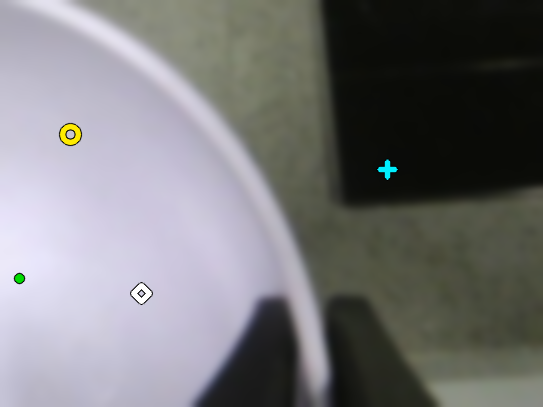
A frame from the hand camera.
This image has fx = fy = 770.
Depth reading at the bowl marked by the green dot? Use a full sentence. The distance between the lens and the bowl marked by the green dot is 160 millimetres.
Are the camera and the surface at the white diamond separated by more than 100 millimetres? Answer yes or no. yes
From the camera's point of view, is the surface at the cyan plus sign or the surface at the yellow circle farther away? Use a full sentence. Between the surface at the yellow circle and the surface at the cyan plus sign, the greater distance from the camera belongs to the surface at the cyan plus sign.
